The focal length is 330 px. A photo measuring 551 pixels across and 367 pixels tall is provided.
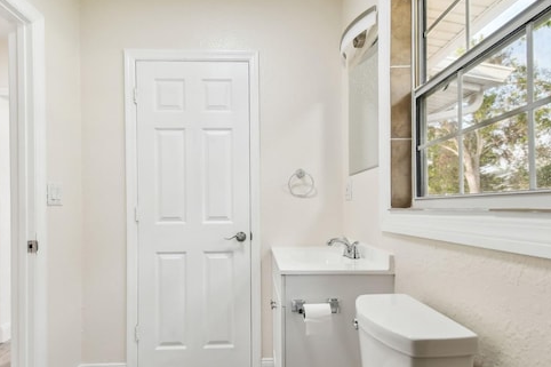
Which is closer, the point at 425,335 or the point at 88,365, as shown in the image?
the point at 425,335

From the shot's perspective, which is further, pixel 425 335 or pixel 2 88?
pixel 2 88

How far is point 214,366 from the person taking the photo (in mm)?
1988

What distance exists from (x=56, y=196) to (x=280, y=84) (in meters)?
1.47

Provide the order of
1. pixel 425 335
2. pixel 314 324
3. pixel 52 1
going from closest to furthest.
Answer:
pixel 425 335 → pixel 314 324 → pixel 52 1

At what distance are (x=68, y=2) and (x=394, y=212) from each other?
2173 millimetres

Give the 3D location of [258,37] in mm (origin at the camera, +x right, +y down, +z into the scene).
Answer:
(-110, -934, 2157)

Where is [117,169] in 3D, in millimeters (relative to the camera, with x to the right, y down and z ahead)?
(-995, -83, 2031)

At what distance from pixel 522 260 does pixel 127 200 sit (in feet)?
6.39

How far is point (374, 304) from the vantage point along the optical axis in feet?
3.32

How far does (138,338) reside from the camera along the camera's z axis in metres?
1.97

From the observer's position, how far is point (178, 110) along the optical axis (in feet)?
6.84

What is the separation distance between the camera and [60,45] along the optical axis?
1.85 metres

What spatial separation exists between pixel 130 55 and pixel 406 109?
1.66 m

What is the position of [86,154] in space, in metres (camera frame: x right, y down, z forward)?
(-1.19, -0.18, 2.02)

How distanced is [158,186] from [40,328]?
957 mm

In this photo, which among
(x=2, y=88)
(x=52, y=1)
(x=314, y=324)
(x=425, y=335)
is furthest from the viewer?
(x=2, y=88)

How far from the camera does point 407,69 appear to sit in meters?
1.46

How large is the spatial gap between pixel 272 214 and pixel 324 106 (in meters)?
0.77

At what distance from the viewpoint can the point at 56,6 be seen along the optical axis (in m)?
1.84

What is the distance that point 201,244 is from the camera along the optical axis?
6.70 feet

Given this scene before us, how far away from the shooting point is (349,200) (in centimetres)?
199
